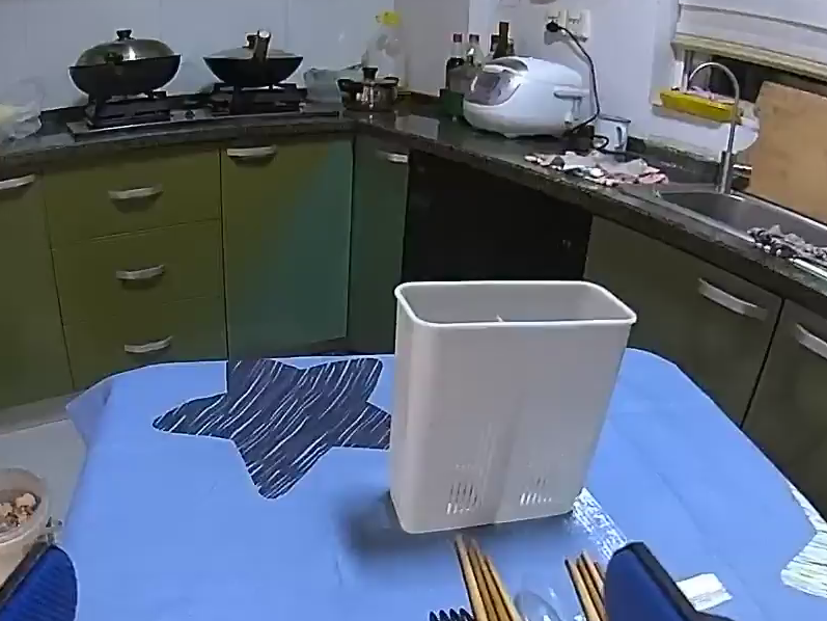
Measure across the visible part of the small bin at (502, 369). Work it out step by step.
Actual span ≈ 16.1 cm
Edges: (513, 282), (513, 520)
Apparent span = 520 − 282 = 238 px
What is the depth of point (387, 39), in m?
2.126
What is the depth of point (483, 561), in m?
0.393
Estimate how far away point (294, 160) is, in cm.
169.1
